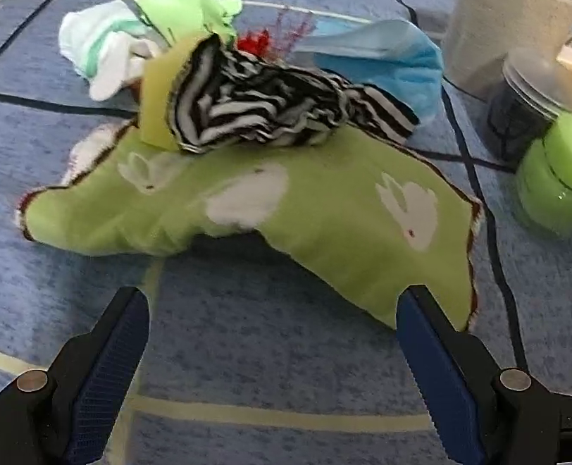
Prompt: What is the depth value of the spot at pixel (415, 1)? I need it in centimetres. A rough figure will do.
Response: Approximately 39cm

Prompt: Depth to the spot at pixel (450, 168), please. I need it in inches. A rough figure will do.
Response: Approximately 10in

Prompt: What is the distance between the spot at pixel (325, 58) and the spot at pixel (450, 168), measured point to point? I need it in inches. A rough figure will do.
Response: Approximately 4in

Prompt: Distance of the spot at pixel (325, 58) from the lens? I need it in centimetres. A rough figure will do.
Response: Approximately 23cm

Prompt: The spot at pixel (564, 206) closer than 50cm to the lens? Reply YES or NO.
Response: YES

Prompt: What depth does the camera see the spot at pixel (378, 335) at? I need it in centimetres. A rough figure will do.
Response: Approximately 18cm

